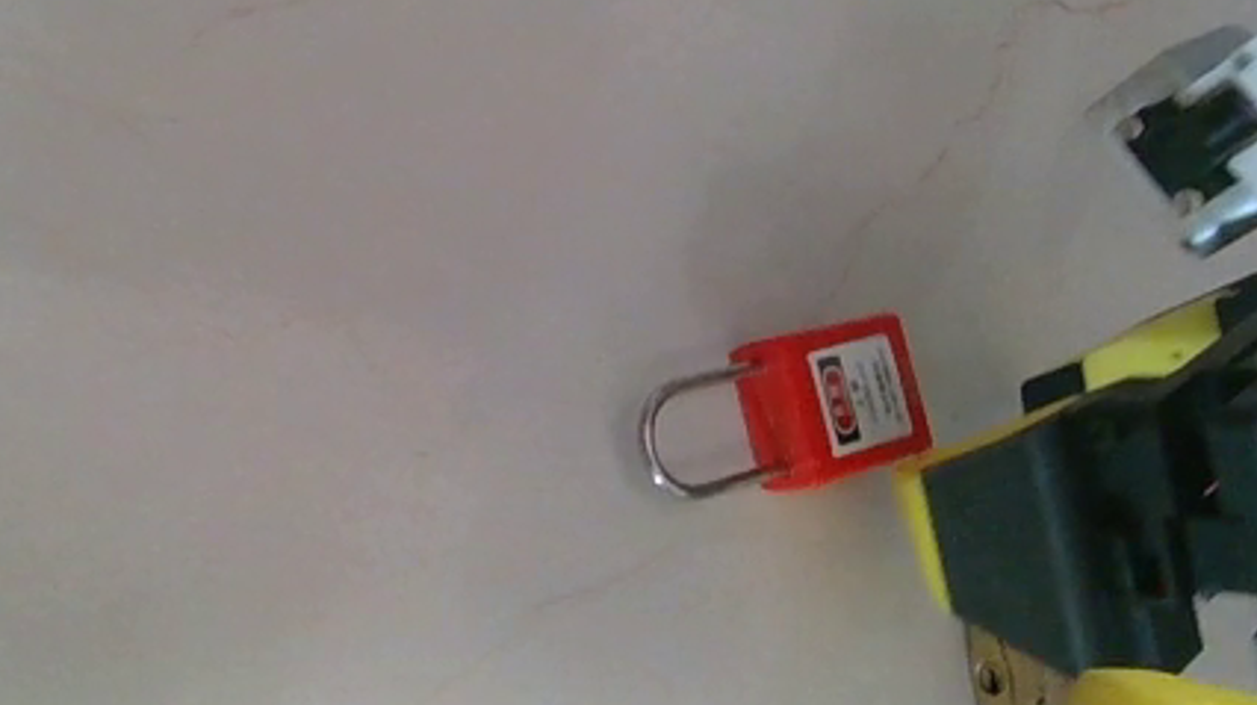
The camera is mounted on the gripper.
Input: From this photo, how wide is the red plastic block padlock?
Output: In reality, the red plastic block padlock is 0.038 m wide.
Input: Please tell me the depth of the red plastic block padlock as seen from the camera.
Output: The camera is separated from the red plastic block padlock by 0.294 m.
